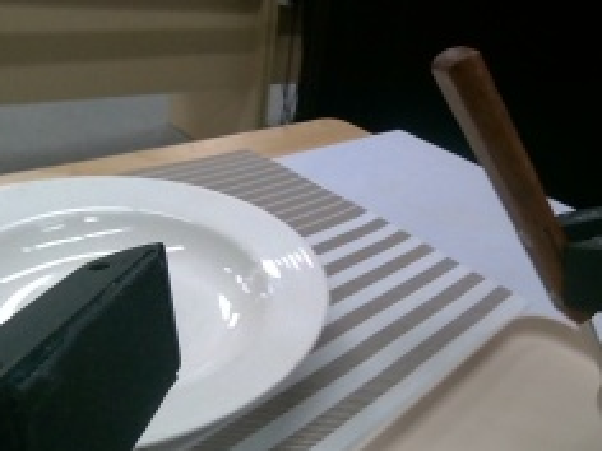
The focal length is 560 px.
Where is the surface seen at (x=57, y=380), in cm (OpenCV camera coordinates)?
(-2.7, 1.7, 6.5)

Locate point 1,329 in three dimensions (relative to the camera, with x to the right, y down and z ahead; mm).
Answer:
(-34, 12, 70)

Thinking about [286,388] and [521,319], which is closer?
[286,388]

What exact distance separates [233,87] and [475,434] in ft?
6.089

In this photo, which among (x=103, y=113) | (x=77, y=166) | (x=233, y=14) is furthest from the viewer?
(x=103, y=113)

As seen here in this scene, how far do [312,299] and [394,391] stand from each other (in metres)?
0.064

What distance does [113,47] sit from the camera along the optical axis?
1.638 meters

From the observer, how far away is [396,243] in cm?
41.8

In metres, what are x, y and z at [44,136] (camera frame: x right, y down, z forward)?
(-0.969, -0.339, 2.326)

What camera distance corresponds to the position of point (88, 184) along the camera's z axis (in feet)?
1.191

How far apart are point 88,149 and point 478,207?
6.732ft

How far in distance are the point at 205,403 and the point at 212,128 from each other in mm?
2170

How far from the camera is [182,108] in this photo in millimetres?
2518

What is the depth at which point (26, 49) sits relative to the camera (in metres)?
1.486

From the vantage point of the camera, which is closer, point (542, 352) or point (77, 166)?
point (542, 352)

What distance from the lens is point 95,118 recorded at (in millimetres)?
2539

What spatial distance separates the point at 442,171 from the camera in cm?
55.5

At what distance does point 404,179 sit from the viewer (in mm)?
525

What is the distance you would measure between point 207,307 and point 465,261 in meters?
0.196

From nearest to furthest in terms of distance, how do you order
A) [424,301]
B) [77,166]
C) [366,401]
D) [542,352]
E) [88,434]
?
[88,434] < [366,401] < [542,352] < [424,301] < [77,166]

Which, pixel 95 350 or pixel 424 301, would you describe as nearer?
pixel 95 350

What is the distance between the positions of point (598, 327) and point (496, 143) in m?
0.269

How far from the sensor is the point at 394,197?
48.8cm
